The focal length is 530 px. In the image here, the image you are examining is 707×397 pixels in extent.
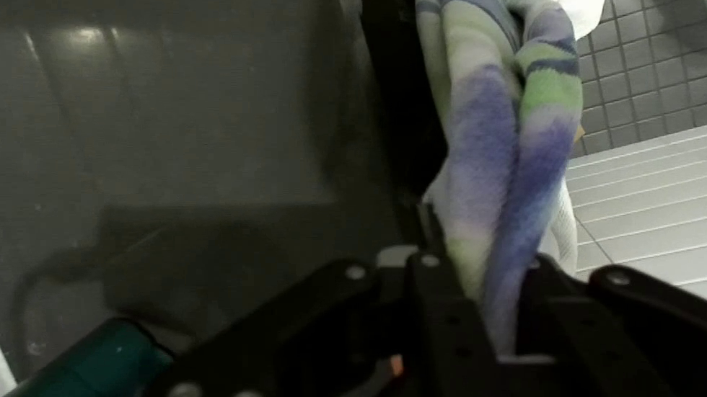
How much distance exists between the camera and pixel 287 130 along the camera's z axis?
0.664 ft

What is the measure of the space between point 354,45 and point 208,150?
0.234 feet

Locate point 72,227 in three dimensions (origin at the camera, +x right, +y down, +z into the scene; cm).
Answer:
(-12.2, 1.2, 23.1)

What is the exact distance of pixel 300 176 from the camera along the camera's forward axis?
207 millimetres

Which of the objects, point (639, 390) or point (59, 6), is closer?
point (639, 390)

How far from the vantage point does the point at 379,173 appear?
201mm

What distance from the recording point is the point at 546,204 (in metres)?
0.133

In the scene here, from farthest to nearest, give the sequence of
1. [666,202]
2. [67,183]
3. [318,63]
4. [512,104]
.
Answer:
[666,202], [67,183], [318,63], [512,104]

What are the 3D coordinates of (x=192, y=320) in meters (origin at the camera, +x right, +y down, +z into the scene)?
(-0.071, 0.053, 0.234)

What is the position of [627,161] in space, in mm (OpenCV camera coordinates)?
(499, -69, 959)

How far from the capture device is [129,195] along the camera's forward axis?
0.222 meters

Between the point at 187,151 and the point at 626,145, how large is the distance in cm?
103.8

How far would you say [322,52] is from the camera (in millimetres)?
192

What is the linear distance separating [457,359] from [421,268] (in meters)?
0.039

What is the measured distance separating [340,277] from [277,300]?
1.5 cm

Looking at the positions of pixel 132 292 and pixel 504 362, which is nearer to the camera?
pixel 504 362

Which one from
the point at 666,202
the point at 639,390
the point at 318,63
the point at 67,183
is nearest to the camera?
the point at 639,390

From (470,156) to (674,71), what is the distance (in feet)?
3.474

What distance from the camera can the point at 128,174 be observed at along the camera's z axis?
219 mm

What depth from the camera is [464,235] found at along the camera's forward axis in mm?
135

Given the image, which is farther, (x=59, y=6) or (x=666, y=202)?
(x=666, y=202)

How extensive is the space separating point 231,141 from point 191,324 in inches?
3.37

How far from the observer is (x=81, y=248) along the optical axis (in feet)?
0.765
